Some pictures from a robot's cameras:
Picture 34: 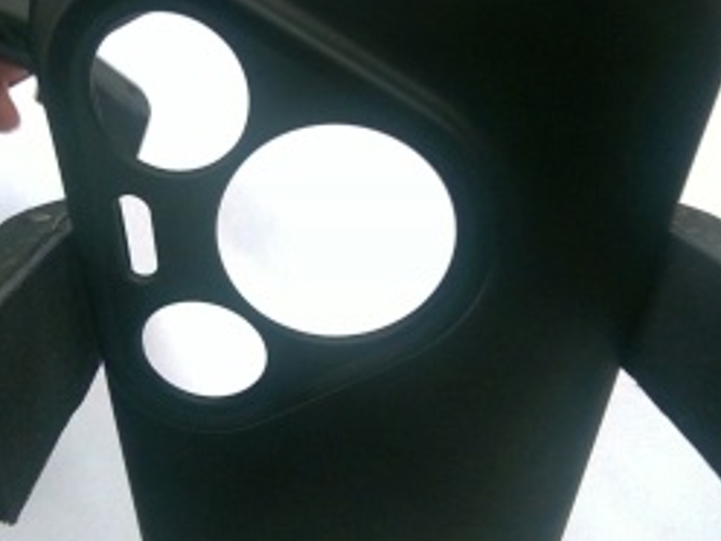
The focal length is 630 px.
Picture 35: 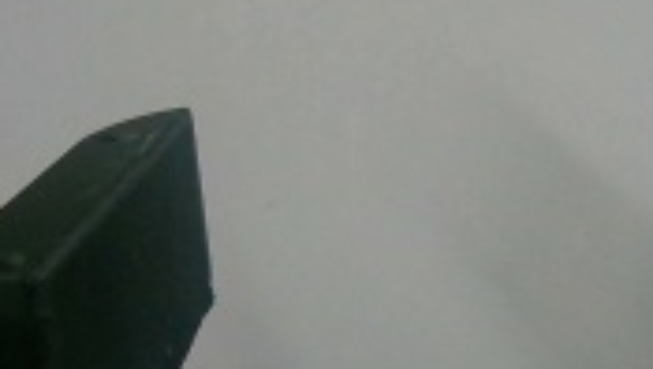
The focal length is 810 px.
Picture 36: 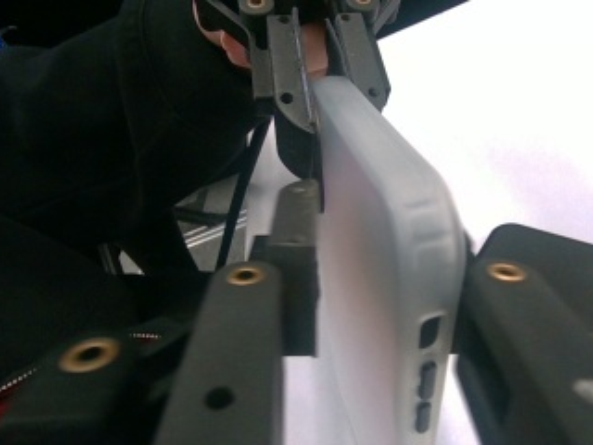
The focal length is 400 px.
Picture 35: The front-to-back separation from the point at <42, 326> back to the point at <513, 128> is 0.083m.
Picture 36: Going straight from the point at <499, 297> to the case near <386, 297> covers 0.023m.
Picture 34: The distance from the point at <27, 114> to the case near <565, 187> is 0.447m.
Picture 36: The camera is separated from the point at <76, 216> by 0.320m.
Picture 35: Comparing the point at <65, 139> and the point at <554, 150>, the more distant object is the point at <65, 139>.
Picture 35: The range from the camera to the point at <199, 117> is 0.194m.
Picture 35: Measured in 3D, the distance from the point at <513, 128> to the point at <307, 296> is 0.051m.
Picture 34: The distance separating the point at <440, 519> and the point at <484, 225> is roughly 0.051m.
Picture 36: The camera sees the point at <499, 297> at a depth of 0.066m.
